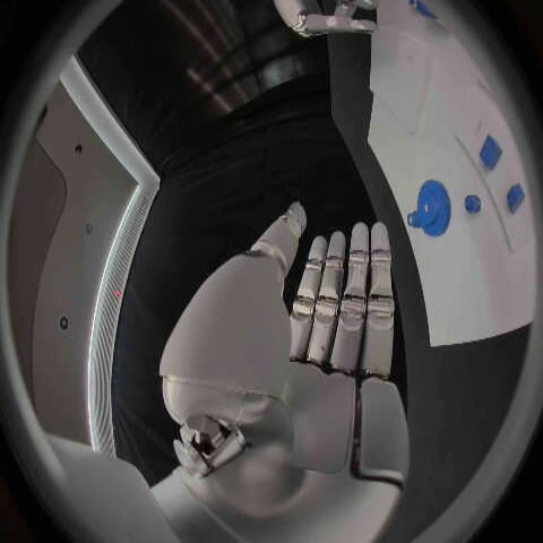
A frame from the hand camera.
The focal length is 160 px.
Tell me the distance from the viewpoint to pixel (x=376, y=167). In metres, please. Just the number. 0.289
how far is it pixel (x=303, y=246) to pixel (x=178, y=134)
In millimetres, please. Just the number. 1500
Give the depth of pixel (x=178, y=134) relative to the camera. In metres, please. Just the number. 1.088
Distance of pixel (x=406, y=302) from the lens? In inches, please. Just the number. 9.5
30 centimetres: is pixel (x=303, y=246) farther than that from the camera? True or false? true
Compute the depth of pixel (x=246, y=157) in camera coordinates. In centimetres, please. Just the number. 100.2
